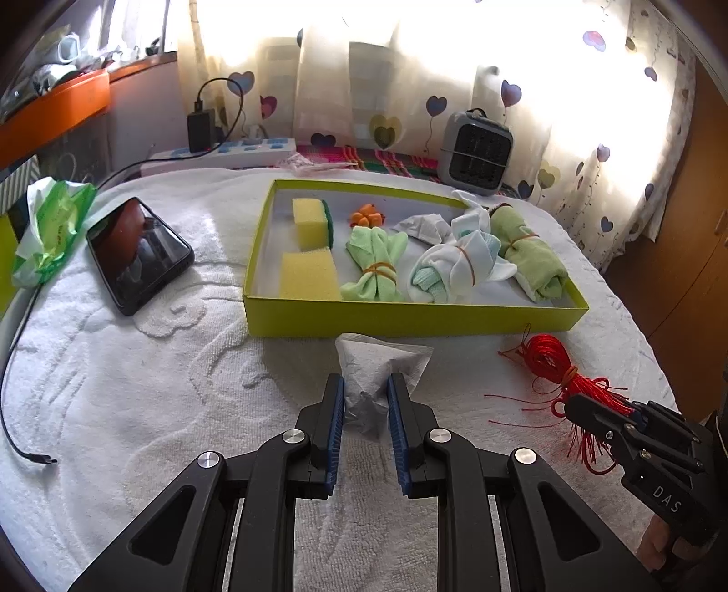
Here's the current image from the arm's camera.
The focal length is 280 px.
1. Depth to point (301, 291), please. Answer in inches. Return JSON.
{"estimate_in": 5.9}
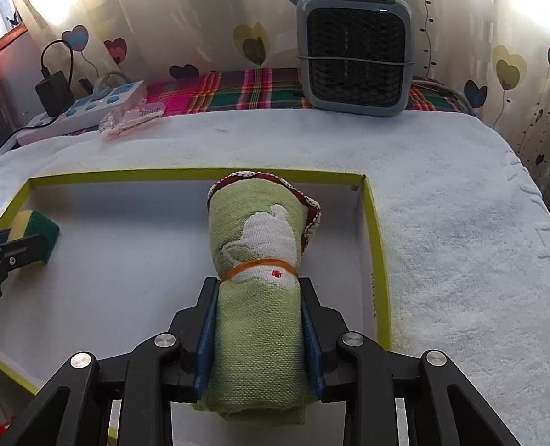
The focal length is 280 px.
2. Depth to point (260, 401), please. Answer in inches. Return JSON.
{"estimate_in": 2.9}
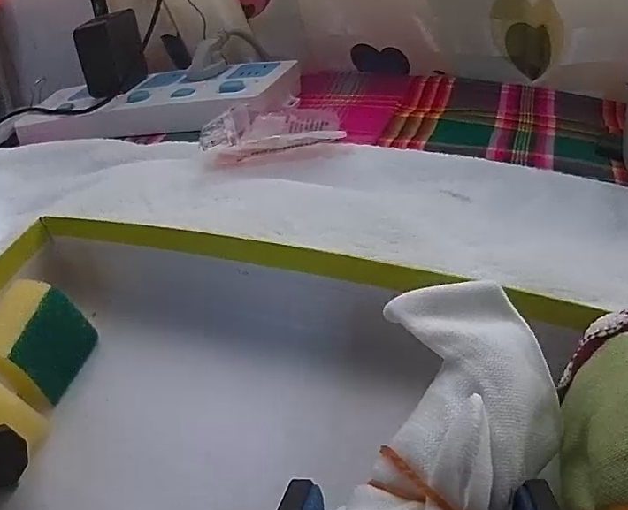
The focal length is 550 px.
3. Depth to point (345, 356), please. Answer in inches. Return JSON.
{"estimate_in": 6.8}
